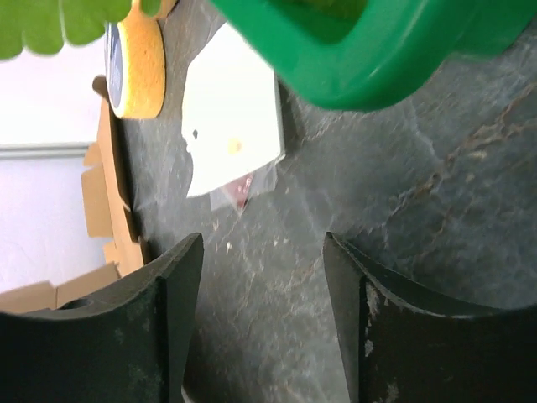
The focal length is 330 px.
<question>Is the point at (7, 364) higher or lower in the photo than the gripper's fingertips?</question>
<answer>Lower.</answer>
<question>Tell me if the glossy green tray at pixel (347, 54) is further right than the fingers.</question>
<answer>Yes.</answer>
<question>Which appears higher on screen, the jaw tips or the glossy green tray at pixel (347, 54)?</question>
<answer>The glossy green tray at pixel (347, 54).</answer>
